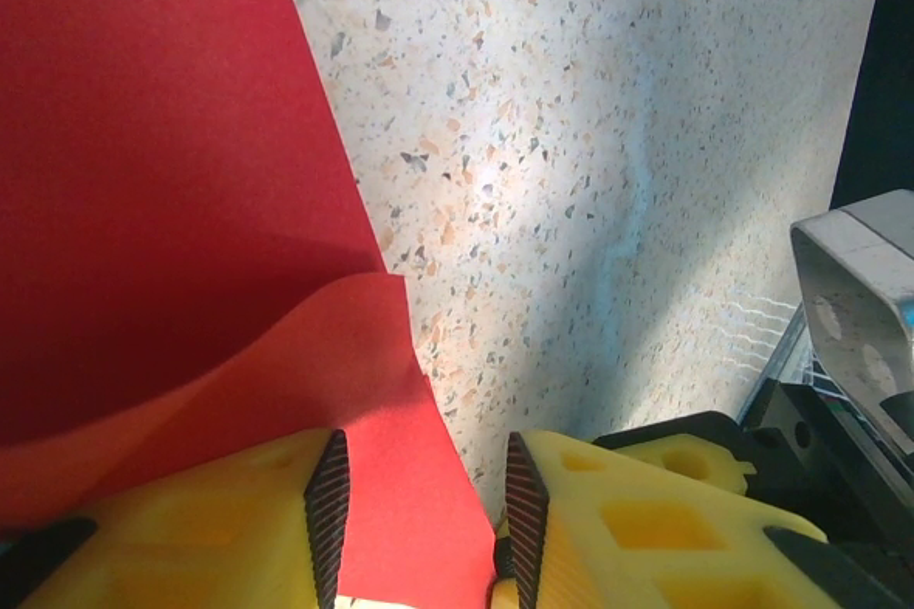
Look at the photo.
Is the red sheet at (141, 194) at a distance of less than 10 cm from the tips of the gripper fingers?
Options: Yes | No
Yes

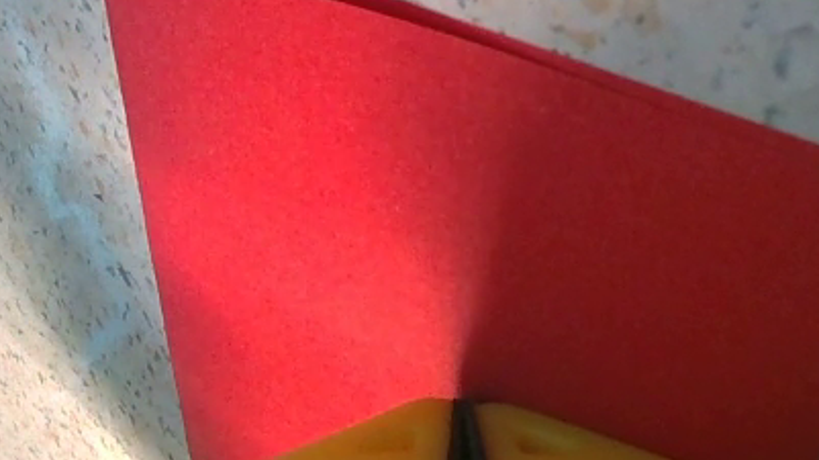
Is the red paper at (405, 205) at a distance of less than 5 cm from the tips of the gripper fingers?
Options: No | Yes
Yes

